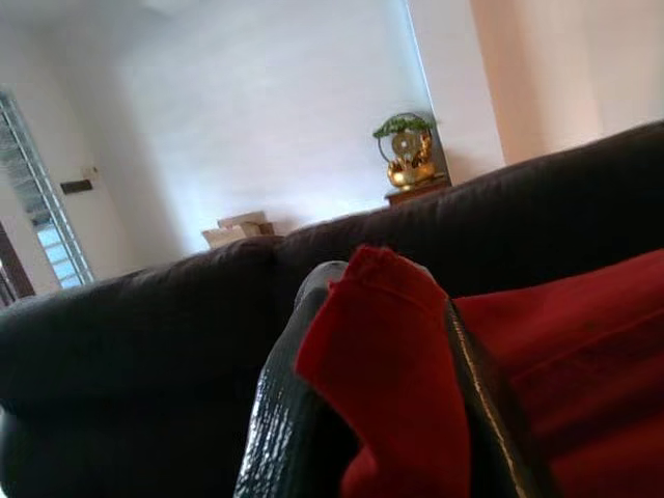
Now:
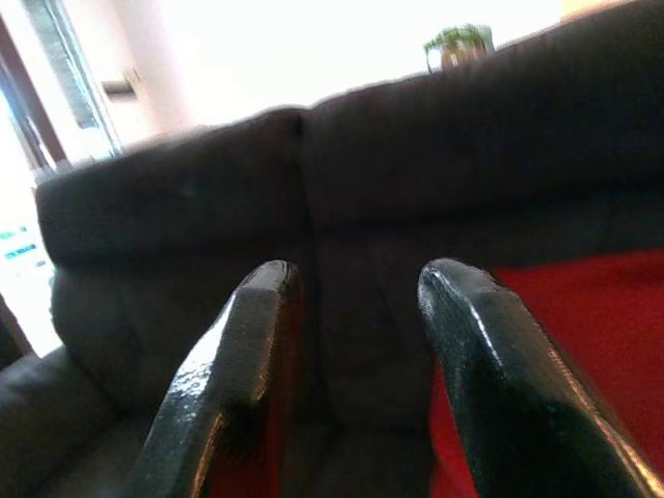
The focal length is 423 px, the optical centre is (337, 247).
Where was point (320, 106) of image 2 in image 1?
[291, 241]
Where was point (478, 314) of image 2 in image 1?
on the gripper
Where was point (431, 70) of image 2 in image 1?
[398, 207]
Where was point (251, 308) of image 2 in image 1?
on the gripper
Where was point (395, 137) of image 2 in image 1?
hidden
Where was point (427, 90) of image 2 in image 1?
[397, 229]
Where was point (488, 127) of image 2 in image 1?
[458, 262]
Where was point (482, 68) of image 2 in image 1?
[446, 208]
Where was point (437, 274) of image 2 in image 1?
on the gripper
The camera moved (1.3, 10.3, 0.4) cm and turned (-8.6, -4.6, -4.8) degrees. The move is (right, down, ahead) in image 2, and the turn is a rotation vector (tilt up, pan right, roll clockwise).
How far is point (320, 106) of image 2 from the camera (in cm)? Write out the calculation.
Match in image 1: (291, 241)
Lens distortion: small
Without the rotation = (291, 241) rotated by (8.6, 4.6, 4.8) degrees = (328, 175)
Parallax in y = 175 - 106 = 69 px
Pixels from centre = 175 - 247 = -72 px
Depth = (focal length · move down - pixels from centre · move ahead) / parallax = (423 · 10.3 - (-72) · 0.4) / 69 = (4356.9 - (-28.8)) / 69 = 4385.7 / 69 = 63.6 cm
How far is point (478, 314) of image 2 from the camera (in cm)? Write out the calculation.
Match in image 1: it moves with the camera, so can't triangulate
Estimated depth ≈ 6.9 cm
